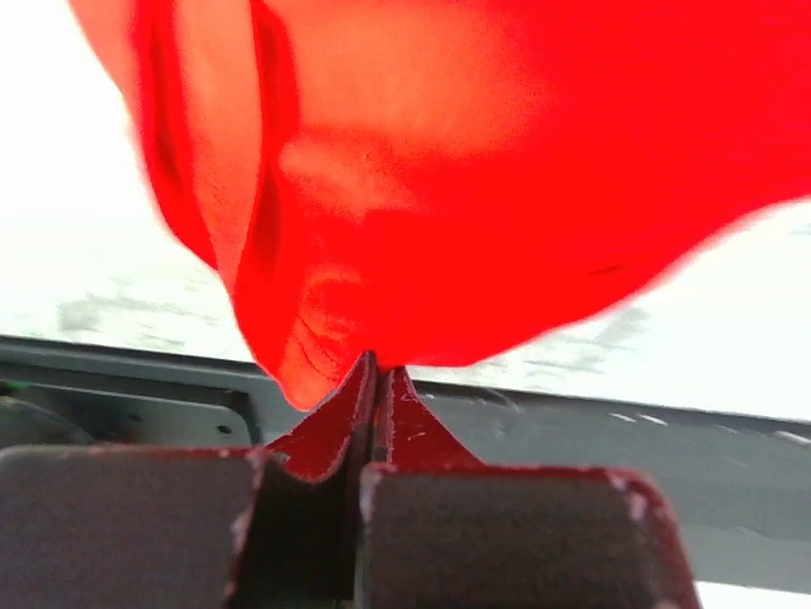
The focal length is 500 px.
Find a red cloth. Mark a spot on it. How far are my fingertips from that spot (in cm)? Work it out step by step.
Where the fingertips would meet: pixel (383, 366), depth: about 14.9 cm
Red cloth: pixel (409, 180), depth: about 14.4 cm
Ahead = object depth - fingertip depth = 14.4 - 14.9 = -0.5 cm
Right of the fingertips: about 0.8 cm
Down from the fingertips: about -5.5 cm
Total distance = sqrt(ahead^2 + right^2 + down^2) = sqrt((-0.5)^2 + 0.8^2 + (-5.5)^2) = 5.6 cm
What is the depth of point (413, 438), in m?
0.09
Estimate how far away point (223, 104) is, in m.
0.14
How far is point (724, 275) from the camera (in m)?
0.15
